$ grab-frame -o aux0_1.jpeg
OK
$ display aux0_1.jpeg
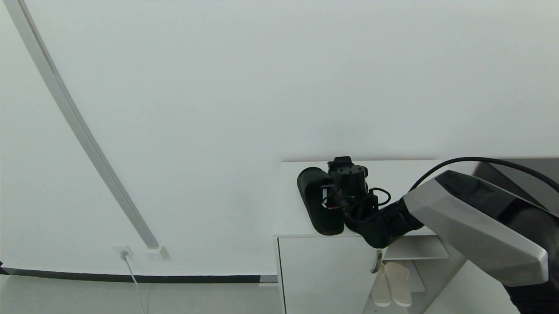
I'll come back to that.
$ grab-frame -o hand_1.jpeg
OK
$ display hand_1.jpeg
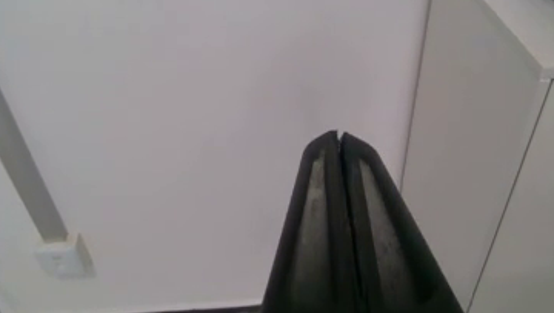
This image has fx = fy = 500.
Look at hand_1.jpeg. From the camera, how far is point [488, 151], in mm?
457

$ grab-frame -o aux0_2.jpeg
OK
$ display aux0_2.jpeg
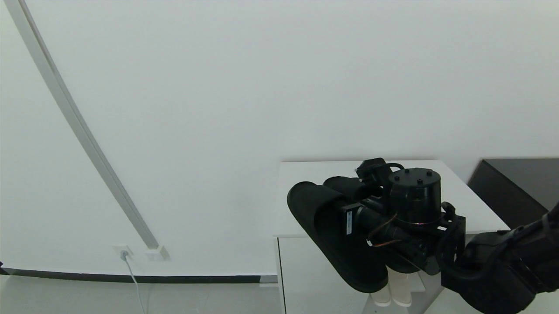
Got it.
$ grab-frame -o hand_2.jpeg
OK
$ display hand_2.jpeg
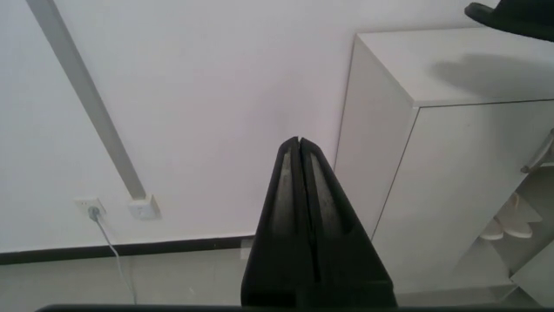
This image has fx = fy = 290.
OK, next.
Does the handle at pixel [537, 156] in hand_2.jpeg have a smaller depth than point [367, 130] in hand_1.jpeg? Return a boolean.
true

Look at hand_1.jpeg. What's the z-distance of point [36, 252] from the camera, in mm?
822

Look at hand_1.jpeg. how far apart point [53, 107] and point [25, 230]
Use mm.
261

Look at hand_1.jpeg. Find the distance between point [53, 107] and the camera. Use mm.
676

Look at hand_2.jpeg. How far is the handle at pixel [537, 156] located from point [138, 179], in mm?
852

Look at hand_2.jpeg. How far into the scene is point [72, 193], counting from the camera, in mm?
800

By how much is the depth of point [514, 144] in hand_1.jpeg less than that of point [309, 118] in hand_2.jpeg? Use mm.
286

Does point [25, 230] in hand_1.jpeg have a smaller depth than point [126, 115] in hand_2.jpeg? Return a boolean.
false

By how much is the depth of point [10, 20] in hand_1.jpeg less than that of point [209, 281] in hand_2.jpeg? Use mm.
347

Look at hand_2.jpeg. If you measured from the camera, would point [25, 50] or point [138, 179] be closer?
point [25, 50]

